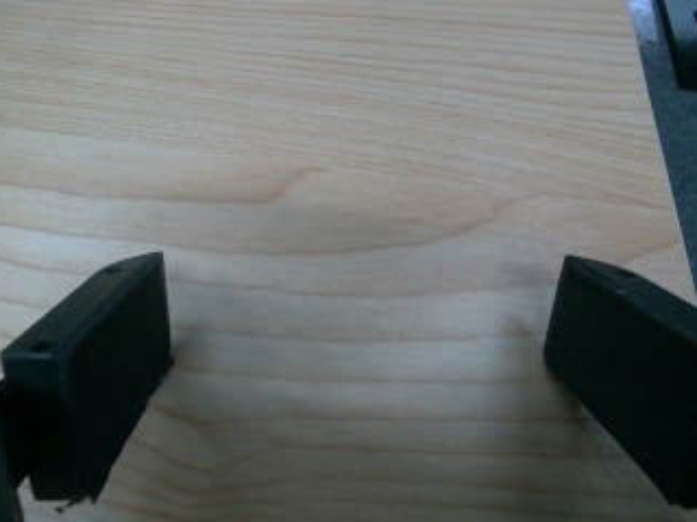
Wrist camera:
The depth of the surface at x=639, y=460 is 2.9 in.
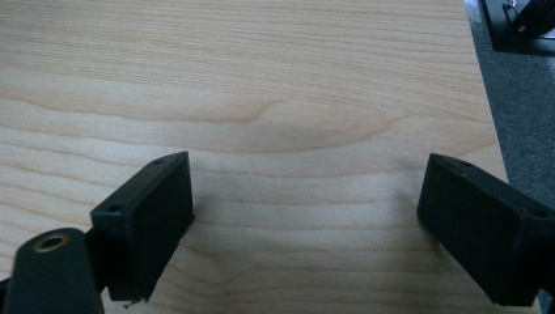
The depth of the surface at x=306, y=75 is 5.1 in.
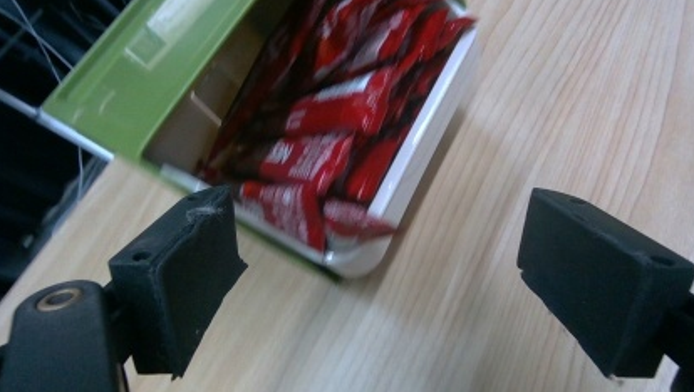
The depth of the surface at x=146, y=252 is 2.6 in.
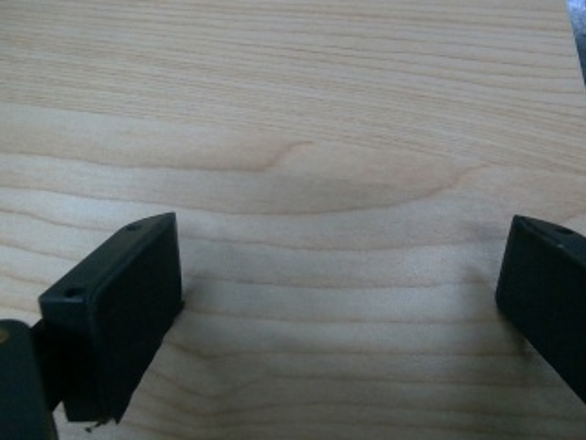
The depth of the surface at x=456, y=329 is 3.8 in.
